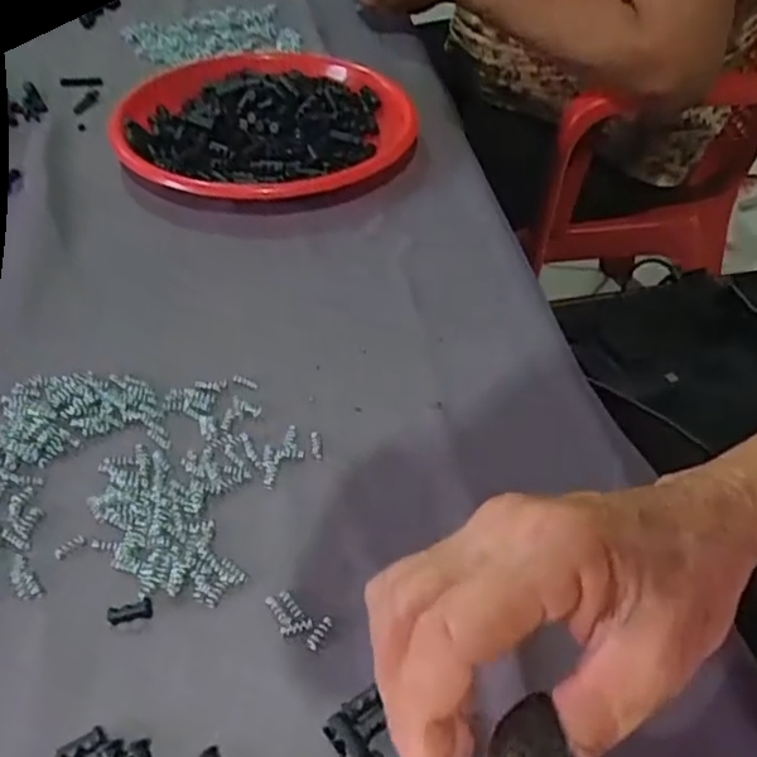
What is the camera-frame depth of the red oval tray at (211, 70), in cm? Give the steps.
Edges: (108, 126), (419, 126)
Real size across the view: about 23.8 cm
Size in the image = 419 - 108 = 311 px
Focal length: about 750 px
Depth = focal length * real size / size in the image = 750 * 23.8 / 311 = 57.4 cm
